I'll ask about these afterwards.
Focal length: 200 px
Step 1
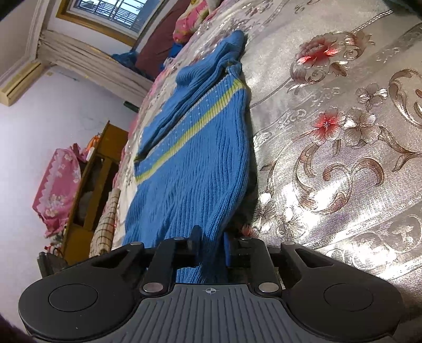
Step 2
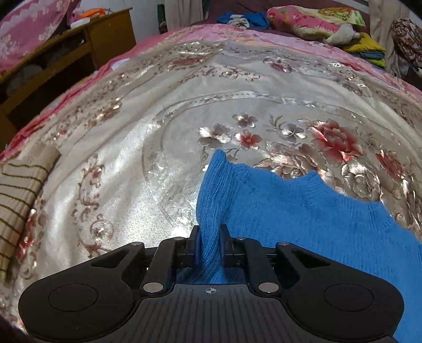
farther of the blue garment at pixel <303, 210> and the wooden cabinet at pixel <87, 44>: the wooden cabinet
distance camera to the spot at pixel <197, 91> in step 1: 1 foot
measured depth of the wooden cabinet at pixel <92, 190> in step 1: 4 feet
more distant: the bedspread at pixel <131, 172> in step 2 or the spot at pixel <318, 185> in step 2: the bedspread at pixel <131, 172> in step 2
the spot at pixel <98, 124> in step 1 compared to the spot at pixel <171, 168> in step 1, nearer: the spot at pixel <171, 168> in step 1
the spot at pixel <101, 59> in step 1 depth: 6 feet
